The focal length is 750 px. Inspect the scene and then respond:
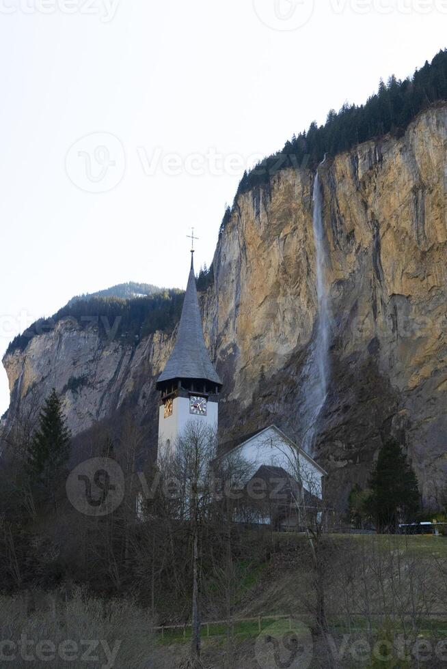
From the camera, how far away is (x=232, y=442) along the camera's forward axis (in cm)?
4912

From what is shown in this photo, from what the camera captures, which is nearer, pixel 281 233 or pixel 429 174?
pixel 429 174

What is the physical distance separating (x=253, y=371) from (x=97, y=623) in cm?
4947

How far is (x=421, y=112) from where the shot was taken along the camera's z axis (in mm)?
57938

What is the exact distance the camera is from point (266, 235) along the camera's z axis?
236 ft

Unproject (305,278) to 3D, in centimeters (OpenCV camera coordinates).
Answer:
(736, -498, 6656)

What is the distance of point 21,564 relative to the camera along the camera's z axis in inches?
1425

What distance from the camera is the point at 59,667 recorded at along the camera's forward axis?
15961 mm

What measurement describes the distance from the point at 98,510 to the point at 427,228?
31.0m

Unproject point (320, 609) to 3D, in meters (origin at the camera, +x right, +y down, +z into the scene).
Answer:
(2.75, 7.85, 21.22)

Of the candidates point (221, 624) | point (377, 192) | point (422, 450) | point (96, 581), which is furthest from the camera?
point (377, 192)

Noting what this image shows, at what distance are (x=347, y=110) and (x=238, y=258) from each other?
1972 centimetres

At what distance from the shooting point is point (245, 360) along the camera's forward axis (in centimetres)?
6938

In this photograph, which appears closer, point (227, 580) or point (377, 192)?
point (227, 580)

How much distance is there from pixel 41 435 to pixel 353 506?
65.2 ft

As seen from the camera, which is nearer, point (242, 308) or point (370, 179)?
point (370, 179)

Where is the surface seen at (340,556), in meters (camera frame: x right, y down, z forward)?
(3.92, 7.46, 25.06)

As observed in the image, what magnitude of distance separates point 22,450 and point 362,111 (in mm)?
44266

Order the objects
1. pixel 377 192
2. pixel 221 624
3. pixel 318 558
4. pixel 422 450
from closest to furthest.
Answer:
pixel 318 558 → pixel 221 624 → pixel 422 450 → pixel 377 192

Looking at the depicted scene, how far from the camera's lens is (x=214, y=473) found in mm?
36500

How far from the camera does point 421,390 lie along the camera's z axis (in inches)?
1946

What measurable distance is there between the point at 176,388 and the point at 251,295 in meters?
26.2

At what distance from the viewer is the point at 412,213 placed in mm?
55031
